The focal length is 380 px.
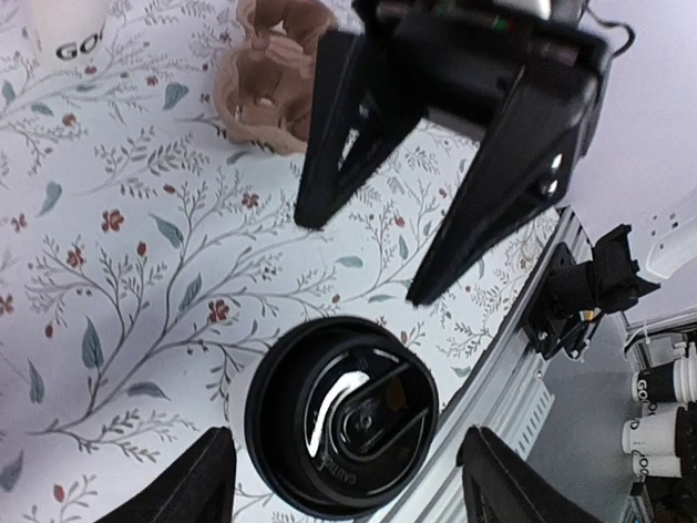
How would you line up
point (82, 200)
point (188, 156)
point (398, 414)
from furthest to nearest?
1. point (188, 156)
2. point (82, 200)
3. point (398, 414)

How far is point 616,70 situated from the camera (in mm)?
416

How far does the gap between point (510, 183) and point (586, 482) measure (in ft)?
1.783

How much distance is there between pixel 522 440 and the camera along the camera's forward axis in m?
0.353

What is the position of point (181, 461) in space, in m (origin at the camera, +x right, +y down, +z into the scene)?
(-0.038, 0.046, 0.072)

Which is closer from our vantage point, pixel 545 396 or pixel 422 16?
pixel 422 16

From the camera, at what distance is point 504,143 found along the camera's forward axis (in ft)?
0.324

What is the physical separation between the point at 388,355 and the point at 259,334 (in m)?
0.127

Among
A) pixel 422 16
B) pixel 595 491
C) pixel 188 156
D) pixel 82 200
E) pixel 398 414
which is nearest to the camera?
pixel 422 16

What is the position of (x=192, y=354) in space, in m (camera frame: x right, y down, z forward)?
(-0.100, 0.059, 0.223)

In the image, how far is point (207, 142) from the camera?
0.895 ft

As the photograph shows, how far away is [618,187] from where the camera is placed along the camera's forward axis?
1.699 feet

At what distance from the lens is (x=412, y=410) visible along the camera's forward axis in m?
0.151

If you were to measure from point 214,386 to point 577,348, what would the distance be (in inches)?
18.87

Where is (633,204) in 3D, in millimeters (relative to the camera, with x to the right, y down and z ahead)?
(486, -96, 515)

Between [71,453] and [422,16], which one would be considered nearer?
[422,16]

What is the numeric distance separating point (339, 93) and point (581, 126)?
0.274 ft

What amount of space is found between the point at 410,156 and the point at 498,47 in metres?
0.294

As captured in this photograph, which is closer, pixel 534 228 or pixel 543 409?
pixel 543 409

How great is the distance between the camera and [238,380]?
9.19 inches

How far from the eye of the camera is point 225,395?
226 mm

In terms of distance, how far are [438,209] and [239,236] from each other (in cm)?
21.4

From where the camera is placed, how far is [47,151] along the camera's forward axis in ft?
0.662
